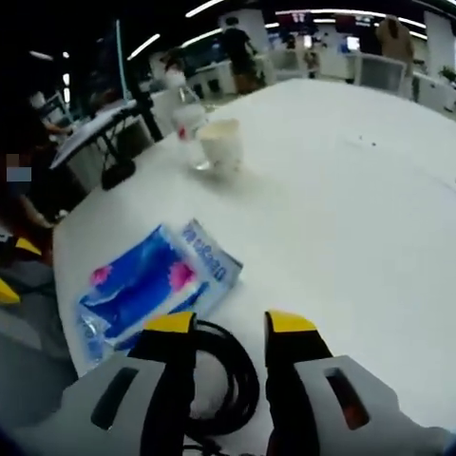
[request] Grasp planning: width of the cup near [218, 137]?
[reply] 5.3 centimeters
